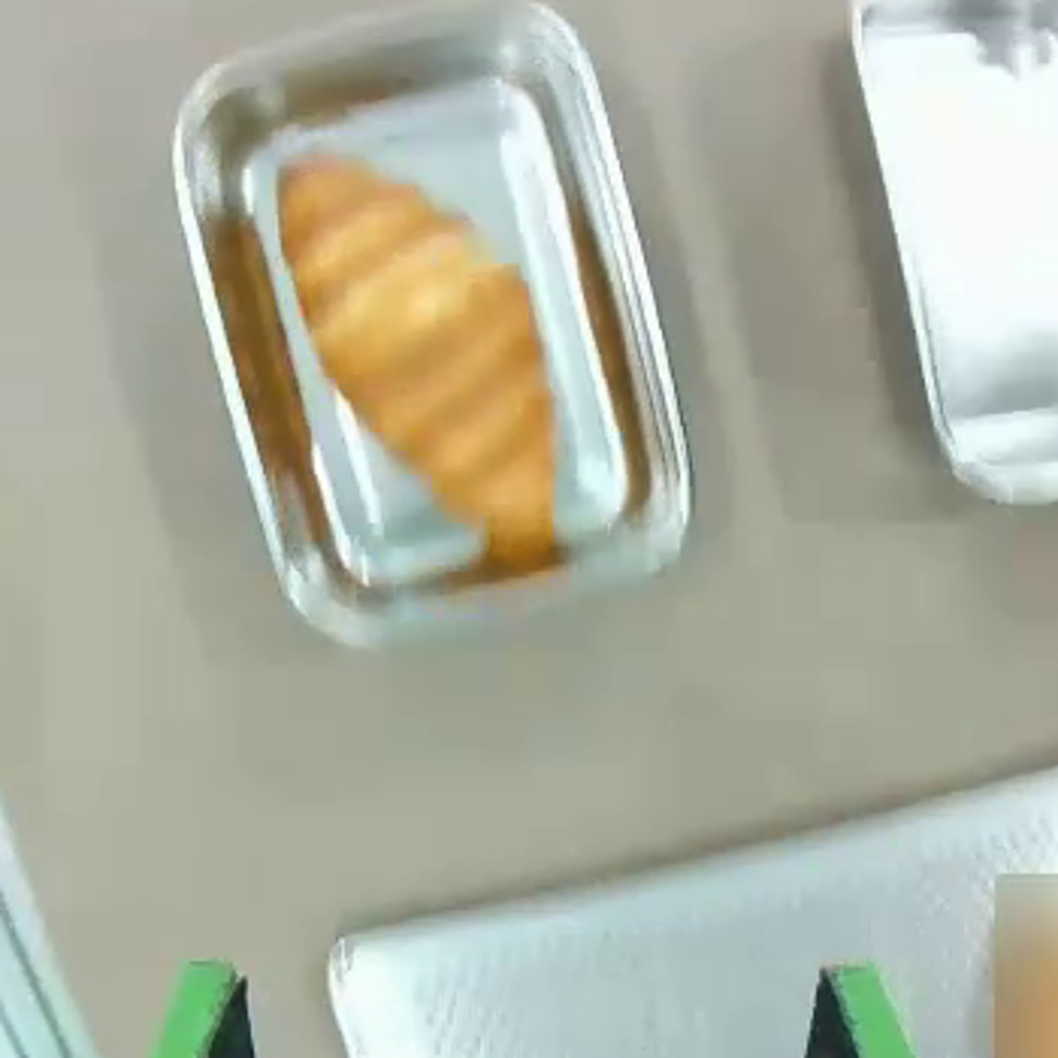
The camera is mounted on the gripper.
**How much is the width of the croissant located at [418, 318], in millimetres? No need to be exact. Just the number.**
64

